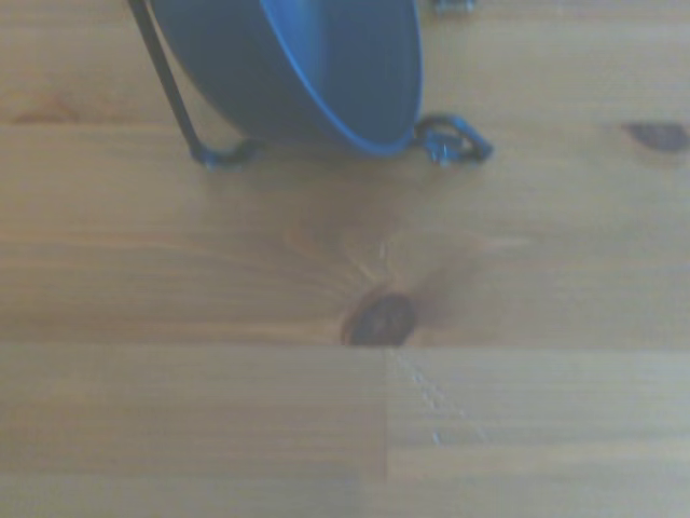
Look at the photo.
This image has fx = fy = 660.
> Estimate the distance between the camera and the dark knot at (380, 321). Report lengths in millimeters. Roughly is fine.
260
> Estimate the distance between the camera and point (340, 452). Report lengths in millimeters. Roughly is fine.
247
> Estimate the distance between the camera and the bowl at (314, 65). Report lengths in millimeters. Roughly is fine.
281
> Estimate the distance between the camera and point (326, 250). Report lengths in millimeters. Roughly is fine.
270
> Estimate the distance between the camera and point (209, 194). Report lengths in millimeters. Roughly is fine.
279
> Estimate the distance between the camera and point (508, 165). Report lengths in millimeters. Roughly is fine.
277
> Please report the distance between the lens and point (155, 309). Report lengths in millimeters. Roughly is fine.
265
